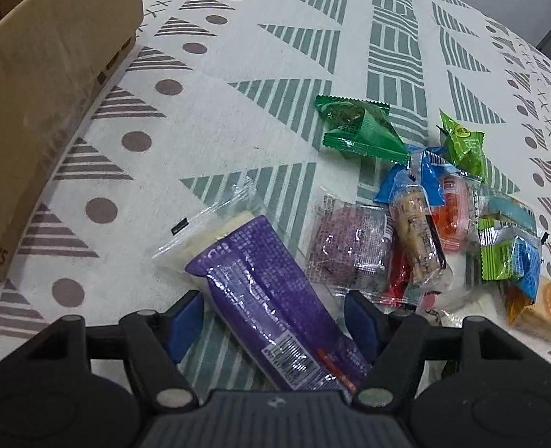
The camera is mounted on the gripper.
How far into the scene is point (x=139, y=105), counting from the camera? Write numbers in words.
Twenty centimetres
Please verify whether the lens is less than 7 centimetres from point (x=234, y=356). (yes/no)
No
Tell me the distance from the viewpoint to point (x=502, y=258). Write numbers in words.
Seventeen centimetres
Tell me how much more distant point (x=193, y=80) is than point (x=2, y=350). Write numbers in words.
Nine centimetres
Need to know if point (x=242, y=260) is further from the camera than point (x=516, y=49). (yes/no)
No
